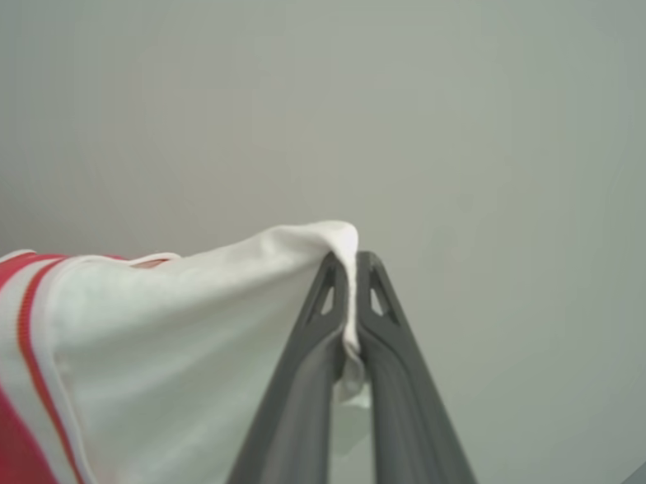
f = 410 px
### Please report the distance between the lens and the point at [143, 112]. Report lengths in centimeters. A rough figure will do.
34 cm

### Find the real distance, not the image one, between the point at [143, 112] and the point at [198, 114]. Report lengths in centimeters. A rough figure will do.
5 cm

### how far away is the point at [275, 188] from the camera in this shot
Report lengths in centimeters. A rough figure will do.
34 cm

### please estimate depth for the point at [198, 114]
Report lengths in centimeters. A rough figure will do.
33 cm

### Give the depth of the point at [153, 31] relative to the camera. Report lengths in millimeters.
313 mm

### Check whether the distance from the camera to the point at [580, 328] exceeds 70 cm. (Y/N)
N

